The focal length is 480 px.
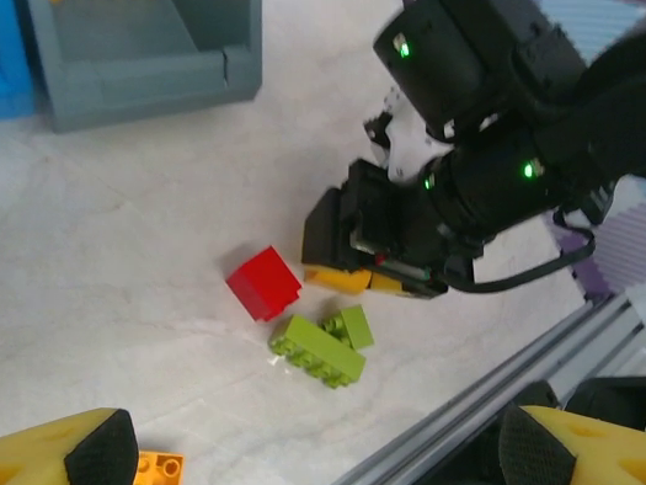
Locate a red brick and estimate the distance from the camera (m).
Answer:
(262, 282), 0.331 m

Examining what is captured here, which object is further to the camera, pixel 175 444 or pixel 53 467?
pixel 175 444

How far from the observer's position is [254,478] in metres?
0.31

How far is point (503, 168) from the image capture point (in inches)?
9.46

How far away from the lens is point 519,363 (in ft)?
1.52

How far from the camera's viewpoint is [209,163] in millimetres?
381

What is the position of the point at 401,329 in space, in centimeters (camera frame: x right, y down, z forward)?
(6.7, 7.4, 41.1)

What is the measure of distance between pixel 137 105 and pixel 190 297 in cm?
13.4

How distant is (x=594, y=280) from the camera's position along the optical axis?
60.3 centimetres

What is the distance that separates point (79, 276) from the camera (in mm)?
304

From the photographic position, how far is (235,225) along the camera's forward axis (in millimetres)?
371

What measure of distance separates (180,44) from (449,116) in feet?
0.87

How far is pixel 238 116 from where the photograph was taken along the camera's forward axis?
1.349ft

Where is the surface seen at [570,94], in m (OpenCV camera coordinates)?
(0.108, -0.065, 0.213)

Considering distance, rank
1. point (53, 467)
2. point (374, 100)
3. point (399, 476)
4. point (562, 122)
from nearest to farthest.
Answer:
point (53, 467) < point (562, 122) < point (399, 476) < point (374, 100)

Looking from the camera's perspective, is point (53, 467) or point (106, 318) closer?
point (53, 467)

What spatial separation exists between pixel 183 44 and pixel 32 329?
258 millimetres

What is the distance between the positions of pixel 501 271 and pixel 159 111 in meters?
0.36
